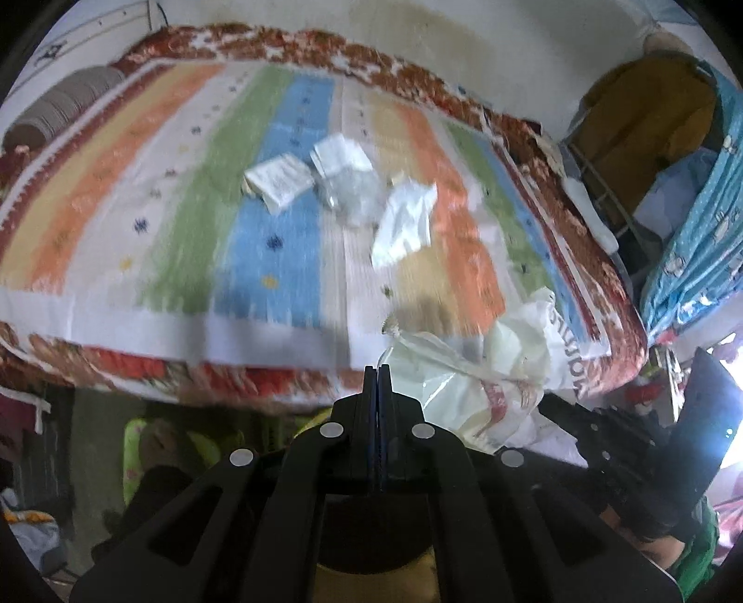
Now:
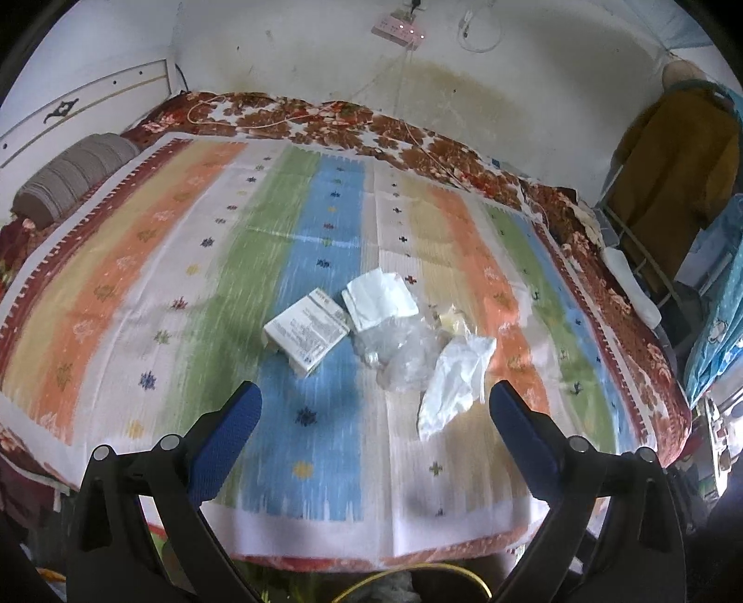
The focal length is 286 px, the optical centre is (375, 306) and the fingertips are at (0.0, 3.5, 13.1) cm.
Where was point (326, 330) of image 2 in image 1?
[295, 179]
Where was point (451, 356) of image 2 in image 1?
[398, 199]
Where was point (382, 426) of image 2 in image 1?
[339, 252]
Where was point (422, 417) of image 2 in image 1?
[374, 248]
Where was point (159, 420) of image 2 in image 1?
[148, 253]
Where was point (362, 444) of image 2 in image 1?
[322, 265]
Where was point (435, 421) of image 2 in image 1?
[386, 254]
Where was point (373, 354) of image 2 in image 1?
[333, 198]
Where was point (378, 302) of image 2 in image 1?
[338, 156]
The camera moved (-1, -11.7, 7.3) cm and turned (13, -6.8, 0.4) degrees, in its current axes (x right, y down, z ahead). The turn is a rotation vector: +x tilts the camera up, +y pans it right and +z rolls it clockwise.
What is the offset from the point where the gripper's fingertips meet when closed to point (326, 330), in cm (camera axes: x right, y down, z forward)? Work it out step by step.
In image 1: (295, 179)
Lens distortion: too large to triangulate
Depth by eye: about 32.9 cm
Right of the camera: about -5.8 cm
Down from the camera: about 2.8 cm
From the fingertips = (right, down, depth) - fingertips = (-5.8, 2.8, 32.9) - (0.0, 3.5, 13.1) = (-5.8, -0.7, 19.8) cm
If I closed now, would that point be between the fingertips? no
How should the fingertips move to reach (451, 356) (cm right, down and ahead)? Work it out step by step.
In image 1: (398, 199)
Lens distortion: too large to triangulate
Depth by eye: about 30.4 cm
Right of the camera: about 8.4 cm
Down from the camera: about 5.5 cm
From the fingertips = (right, down, depth) - fingertips = (8.4, 5.5, 30.4) - (0.0, 3.5, 13.1) = (8.4, 2.0, 17.3) cm
If I closed now, would that point be between the fingertips? no
